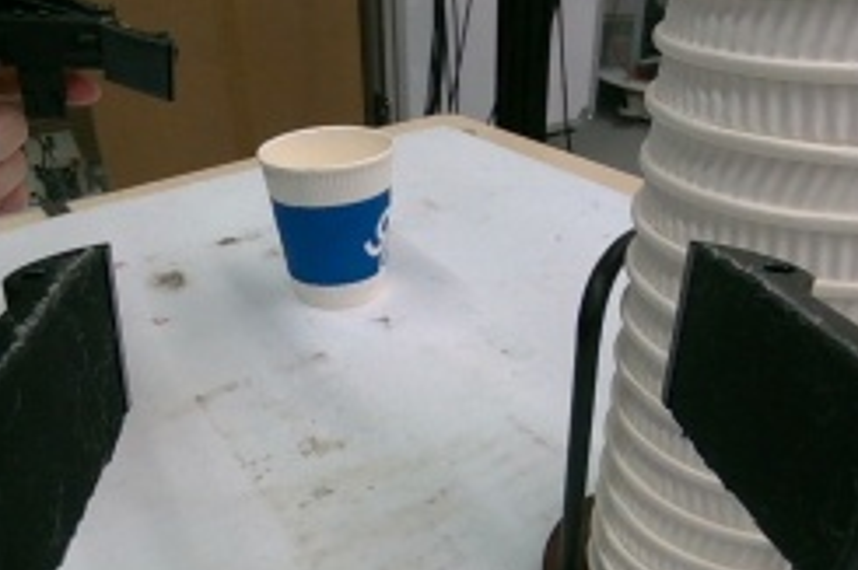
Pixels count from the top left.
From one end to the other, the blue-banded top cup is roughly 11 centimetres.
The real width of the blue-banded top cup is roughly 6 centimetres.
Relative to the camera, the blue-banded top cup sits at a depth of 41 centimetres.
